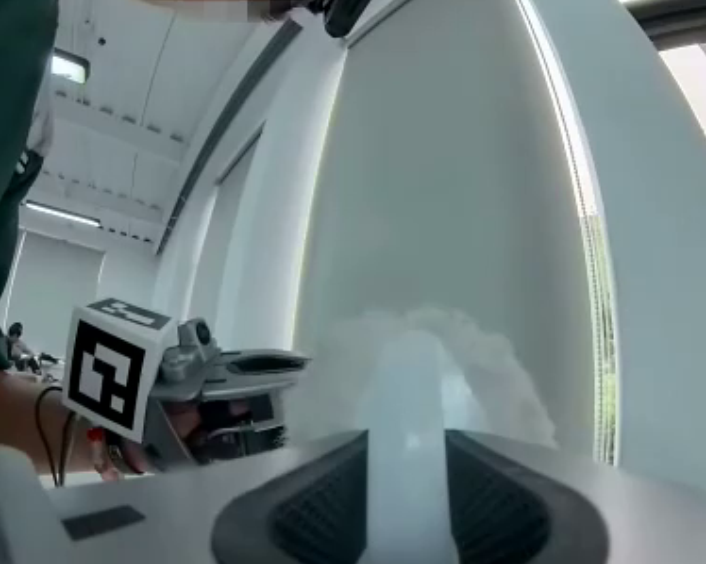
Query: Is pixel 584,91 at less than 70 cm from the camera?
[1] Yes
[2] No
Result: 1
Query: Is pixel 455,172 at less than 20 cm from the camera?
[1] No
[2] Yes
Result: 1
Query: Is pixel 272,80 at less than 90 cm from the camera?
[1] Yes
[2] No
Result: 2
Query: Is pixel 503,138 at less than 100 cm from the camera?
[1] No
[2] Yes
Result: 2
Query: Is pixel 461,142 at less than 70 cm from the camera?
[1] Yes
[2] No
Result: 1
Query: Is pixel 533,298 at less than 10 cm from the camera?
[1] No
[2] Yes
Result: 1
